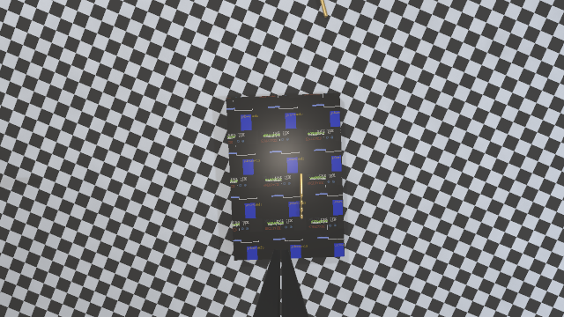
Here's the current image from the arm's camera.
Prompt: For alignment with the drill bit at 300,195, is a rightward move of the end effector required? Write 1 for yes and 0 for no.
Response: 1

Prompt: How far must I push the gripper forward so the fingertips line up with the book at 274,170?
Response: The book at 274,170 is 12.4 centimeters ahead.

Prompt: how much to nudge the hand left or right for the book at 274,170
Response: Roughly 0.8 centimeters left.

